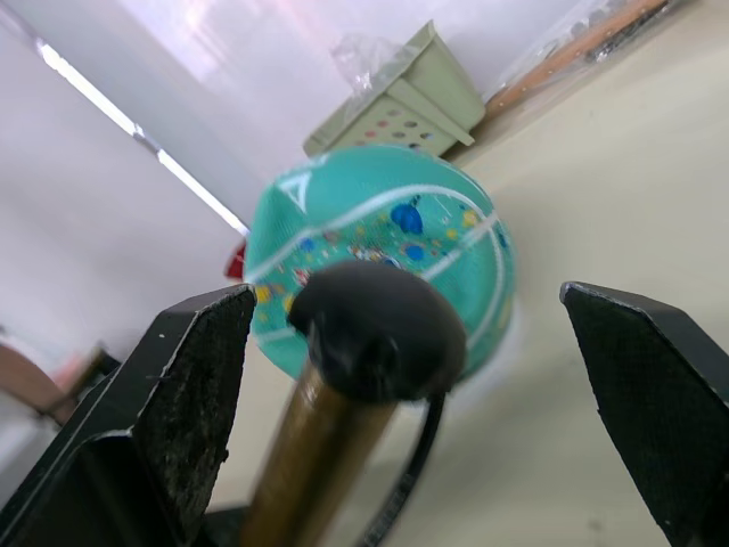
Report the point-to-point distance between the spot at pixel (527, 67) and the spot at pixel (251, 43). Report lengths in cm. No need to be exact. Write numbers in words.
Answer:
Fifty-three centimetres.
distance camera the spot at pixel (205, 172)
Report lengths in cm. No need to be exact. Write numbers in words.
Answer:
One hundred four centimetres.
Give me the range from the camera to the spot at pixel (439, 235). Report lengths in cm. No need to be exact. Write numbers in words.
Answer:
Twenty-three centimetres.
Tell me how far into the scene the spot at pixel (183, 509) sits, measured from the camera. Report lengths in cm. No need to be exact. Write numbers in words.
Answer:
Seven centimetres.
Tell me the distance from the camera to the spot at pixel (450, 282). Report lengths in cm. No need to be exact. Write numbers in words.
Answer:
Twenty-four centimetres.
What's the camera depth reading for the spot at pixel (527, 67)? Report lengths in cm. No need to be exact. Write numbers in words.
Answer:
Forty-eight centimetres.
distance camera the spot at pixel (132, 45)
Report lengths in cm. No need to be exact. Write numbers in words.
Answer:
Eighty-seven centimetres.
